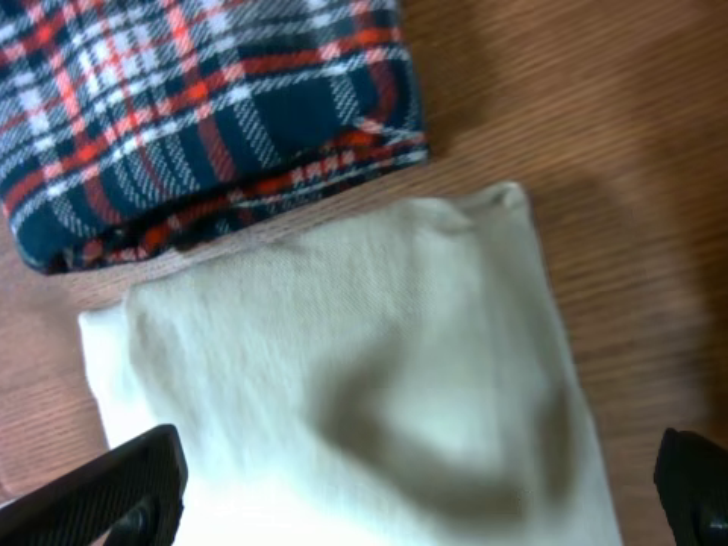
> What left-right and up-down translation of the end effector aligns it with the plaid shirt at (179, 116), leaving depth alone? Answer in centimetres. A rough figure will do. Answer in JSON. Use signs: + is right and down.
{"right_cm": -7, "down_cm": -5}
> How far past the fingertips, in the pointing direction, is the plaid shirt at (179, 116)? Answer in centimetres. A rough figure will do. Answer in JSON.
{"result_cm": 7}
